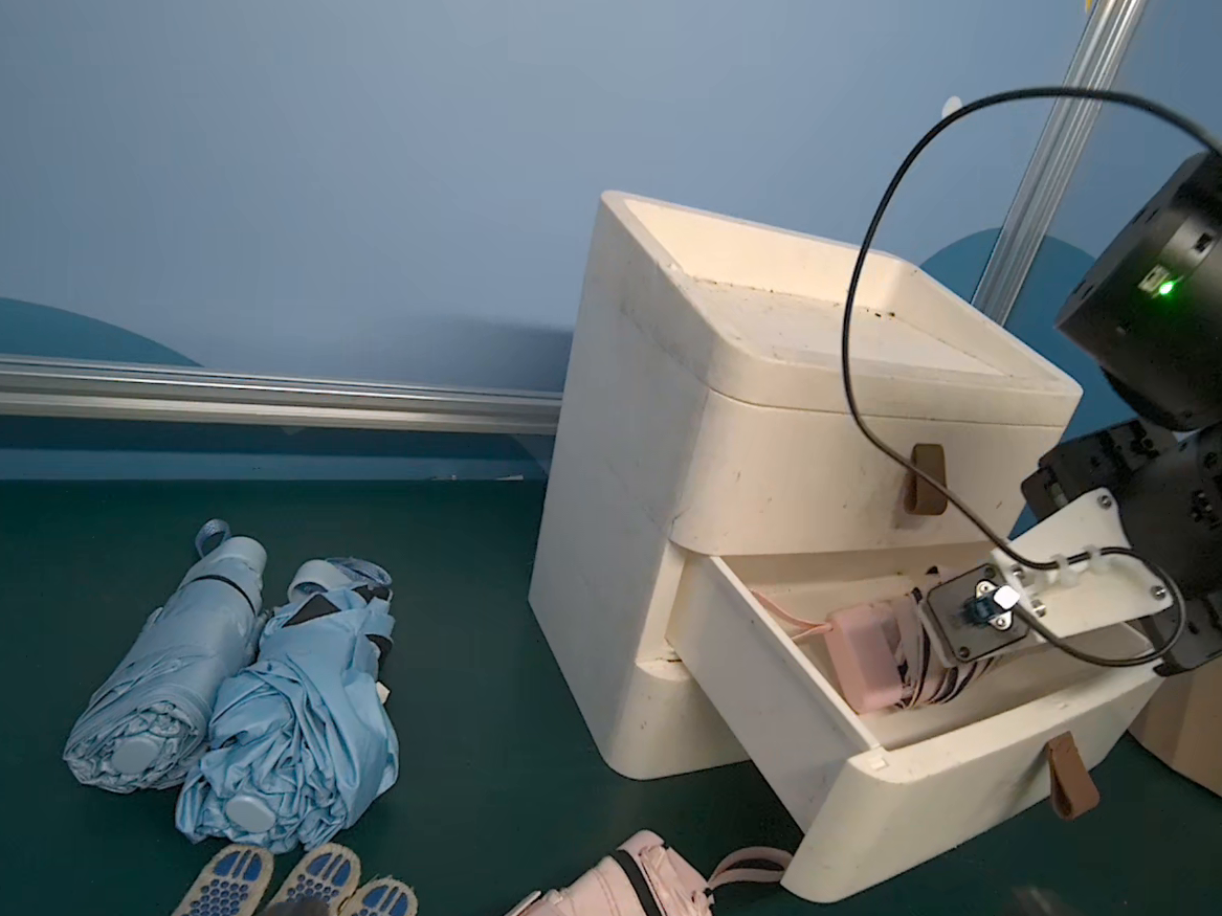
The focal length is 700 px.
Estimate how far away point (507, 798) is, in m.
0.378
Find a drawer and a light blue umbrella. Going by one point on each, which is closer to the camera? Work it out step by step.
Drawer: pixel (895, 783), depth: about 26.7 cm
Light blue umbrella: pixel (141, 731), depth: about 31.5 cm
Compare the depths: 26.7 < 31.5
Closer: drawer
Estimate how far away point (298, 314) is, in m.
0.561
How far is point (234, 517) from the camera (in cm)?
50.8
